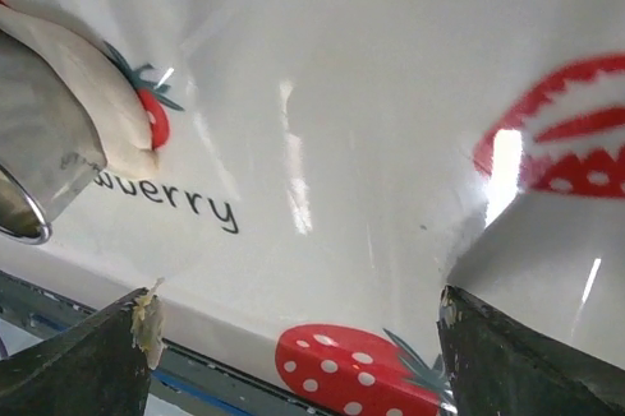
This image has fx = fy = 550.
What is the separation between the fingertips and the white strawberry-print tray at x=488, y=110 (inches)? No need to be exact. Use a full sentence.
The white strawberry-print tray at x=488, y=110 lies roughly 3 inches from the fingertips.
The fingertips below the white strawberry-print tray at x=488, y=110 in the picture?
Yes.
